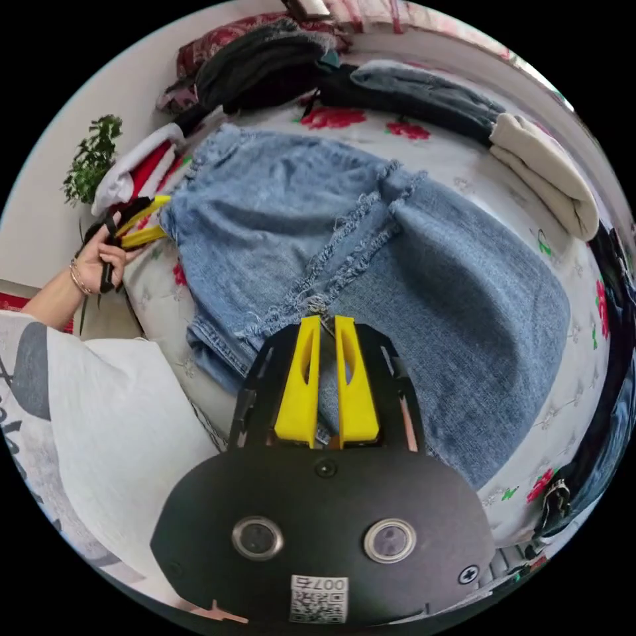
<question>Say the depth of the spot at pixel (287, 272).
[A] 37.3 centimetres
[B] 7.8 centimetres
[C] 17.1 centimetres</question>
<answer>C</answer>
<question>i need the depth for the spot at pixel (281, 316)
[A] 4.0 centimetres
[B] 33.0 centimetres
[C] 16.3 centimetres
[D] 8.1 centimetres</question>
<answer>C</answer>
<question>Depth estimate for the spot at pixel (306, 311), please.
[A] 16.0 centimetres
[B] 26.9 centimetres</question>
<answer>A</answer>
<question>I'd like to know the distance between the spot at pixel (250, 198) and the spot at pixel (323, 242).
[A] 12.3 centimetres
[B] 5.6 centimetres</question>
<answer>A</answer>
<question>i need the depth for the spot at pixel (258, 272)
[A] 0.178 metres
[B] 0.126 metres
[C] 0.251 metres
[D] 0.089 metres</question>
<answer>A</answer>
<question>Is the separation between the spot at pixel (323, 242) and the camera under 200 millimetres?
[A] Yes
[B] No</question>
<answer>A</answer>
